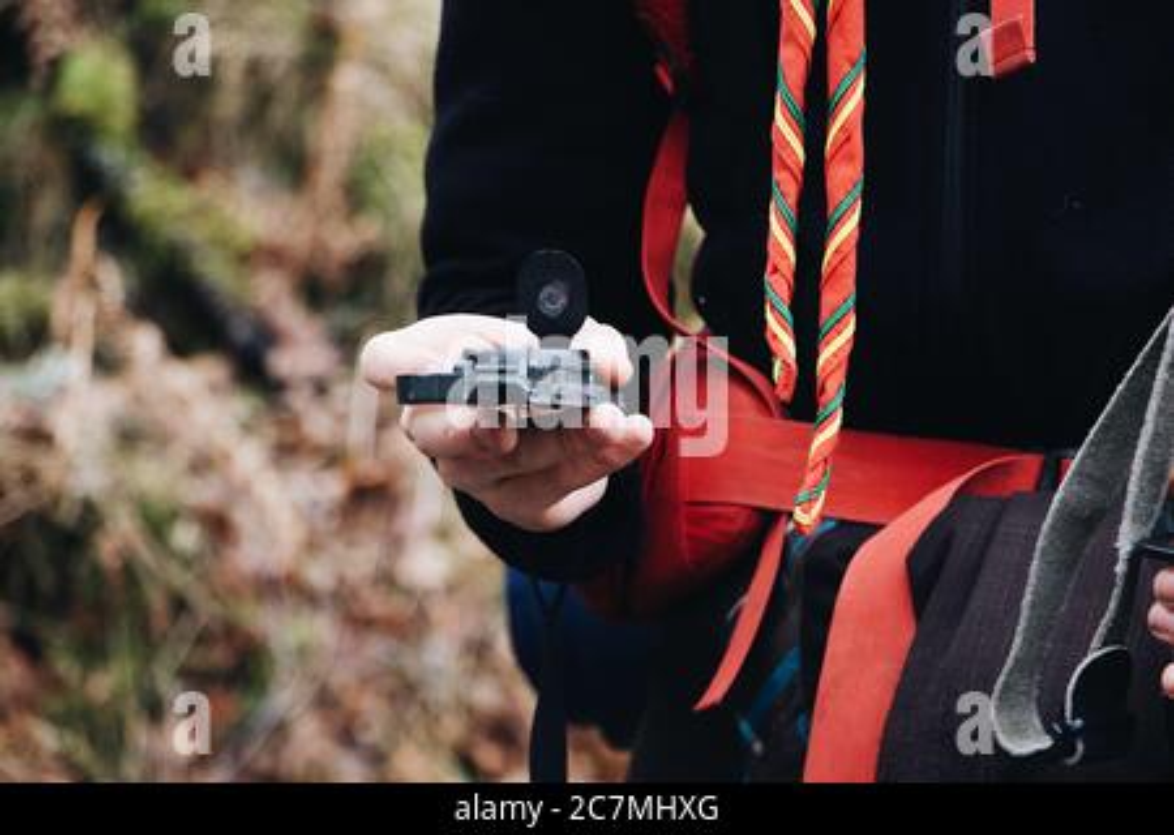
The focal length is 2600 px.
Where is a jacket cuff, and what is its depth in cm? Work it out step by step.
Location: (572, 538)
Endpoints: (489, 546), (643, 523)
Size in pixels = sqrt((643 - 489)^2 + (546 - 523)^2) = 156 px
Actual size ≈ 7.8 cm
Distance from the camera = focal length * actual size / size in pixels = 2600 * 7.8 / 156 = 130.0 cm
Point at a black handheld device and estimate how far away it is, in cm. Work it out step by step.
Location: (525, 366)
Endpoints: (403, 403), (585, 301)
Size in pixels = sqrt((585 - 403)^2 + (403 - 301)^2) = 209 px
Actual size ≈ 9.1 cm
Distance from the camera = focal length * actual size / size in pixels = 2600 * 9.1 / 209 = 113.2 cm
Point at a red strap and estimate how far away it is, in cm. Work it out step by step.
Location: (859, 468)
Endpoints: (682, 468), (1013, 452)
Size in pixels = sqrt((1013 - 682)^2 + (468 - 452)^2) = 331 px
Actual size ≈ 16.3 cm
Distance from the camera = focal length * actual size / size in pixels = 2600 * 16.3 / 331 = 128.0 cm
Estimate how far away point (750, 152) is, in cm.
129.6
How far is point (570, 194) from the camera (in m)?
1.36
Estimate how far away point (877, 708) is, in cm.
120.3
